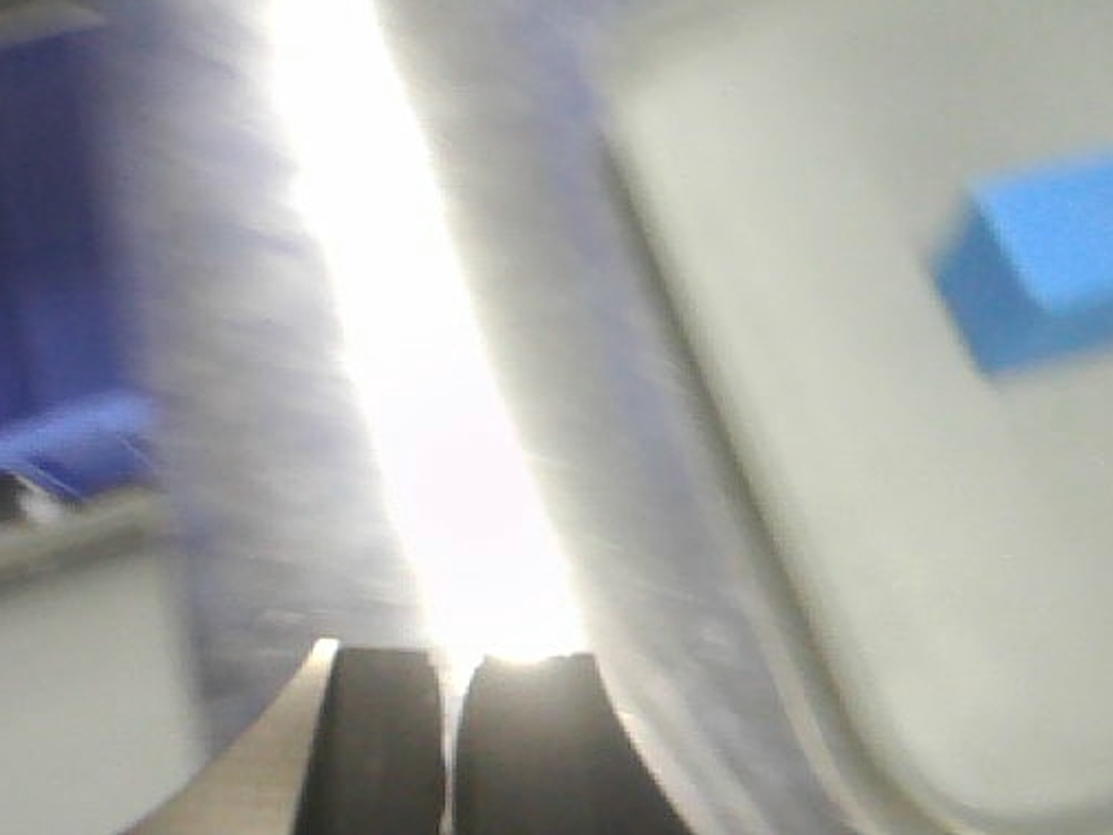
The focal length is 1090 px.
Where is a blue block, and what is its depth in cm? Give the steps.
Position in the image: (1047, 276)
Edge pixels: (1031, 173), (1074, 353)
Size in pixels = √((1074 − 1031)² + (353 − 173)²) = 185 px
Real size ≈ 4.4 cm
Depth = focal length × real size / size in pixels = 1090 × 4.4 / 185 = 25.9 cm
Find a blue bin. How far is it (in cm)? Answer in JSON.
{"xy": [38, 399], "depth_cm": 89.8}
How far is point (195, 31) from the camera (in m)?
0.377
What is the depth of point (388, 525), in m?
0.285
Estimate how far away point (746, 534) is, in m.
0.269
